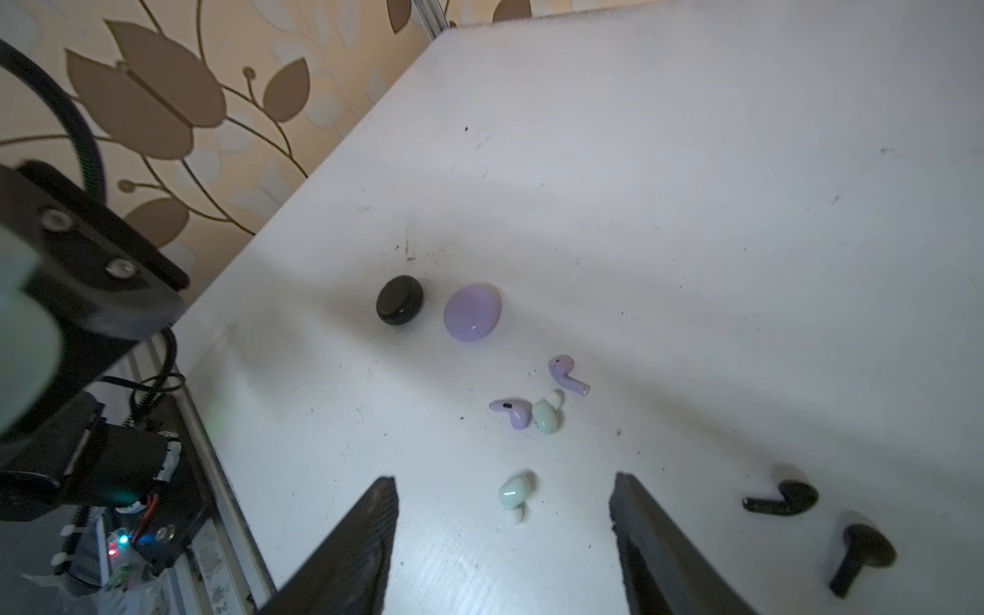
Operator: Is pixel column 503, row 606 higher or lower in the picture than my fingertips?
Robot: lower
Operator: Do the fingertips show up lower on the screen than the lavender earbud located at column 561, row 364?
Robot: yes
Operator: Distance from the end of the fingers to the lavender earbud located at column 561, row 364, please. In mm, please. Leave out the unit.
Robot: 161
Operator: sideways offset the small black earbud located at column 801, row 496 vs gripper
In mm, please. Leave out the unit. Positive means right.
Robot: 147
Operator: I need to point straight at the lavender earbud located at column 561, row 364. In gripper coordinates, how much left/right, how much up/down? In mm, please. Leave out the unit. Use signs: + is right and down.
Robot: (44, 65)
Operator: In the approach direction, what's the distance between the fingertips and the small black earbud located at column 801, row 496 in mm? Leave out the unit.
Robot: 47
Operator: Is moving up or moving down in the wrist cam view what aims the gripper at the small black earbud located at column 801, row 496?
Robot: down
